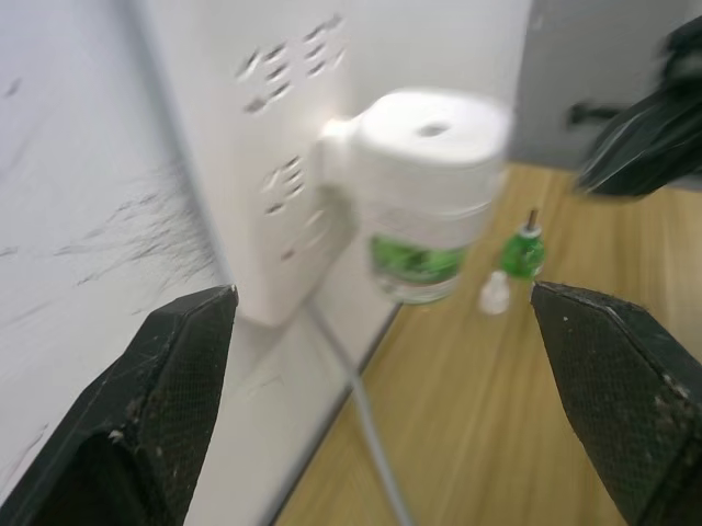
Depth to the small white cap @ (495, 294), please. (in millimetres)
419 mm
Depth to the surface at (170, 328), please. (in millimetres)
72 mm
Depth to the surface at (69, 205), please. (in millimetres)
128 mm
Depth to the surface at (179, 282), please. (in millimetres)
177 mm
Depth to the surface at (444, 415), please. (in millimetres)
345 mm
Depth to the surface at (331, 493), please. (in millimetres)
304 mm
